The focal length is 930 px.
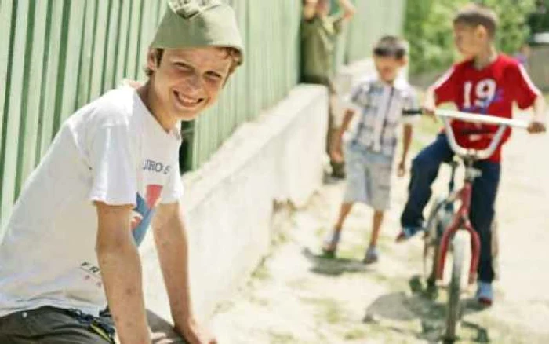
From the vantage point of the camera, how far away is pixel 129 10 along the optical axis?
4098mm

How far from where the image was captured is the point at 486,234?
18.6 ft

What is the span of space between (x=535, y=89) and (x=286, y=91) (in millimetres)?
2704

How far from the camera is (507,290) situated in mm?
6121

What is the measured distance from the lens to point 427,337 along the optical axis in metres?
5.25

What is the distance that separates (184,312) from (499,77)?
3.17m

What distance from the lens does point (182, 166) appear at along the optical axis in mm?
5059

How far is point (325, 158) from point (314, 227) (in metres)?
1.93

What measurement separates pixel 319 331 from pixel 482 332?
0.95m

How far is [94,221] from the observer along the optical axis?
245 cm

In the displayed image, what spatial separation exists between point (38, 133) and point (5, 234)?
2.71 ft

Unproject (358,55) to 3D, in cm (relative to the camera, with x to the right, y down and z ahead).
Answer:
(103, -142, 1142)

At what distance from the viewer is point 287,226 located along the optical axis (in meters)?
6.93

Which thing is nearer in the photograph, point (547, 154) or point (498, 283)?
point (498, 283)

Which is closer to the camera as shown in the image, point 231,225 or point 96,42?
point 96,42

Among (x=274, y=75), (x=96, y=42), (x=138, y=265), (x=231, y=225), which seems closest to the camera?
(x=138, y=265)

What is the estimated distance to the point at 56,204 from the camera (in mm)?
2416

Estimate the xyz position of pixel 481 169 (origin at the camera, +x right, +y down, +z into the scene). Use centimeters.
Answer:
(124, -2, 559)

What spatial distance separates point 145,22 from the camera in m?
4.30

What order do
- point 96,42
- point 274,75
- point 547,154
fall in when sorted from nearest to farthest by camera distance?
point 96,42 < point 274,75 < point 547,154

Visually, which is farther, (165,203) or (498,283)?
(498,283)

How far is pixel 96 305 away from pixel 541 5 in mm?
20826

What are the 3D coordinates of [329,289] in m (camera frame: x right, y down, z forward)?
(0.35, 0.75, 5.93)
